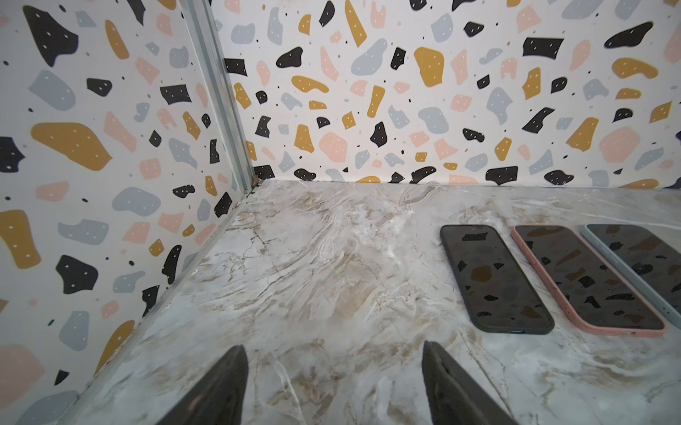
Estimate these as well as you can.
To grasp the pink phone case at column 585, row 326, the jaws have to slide right.
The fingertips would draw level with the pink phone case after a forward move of ten centimetres.
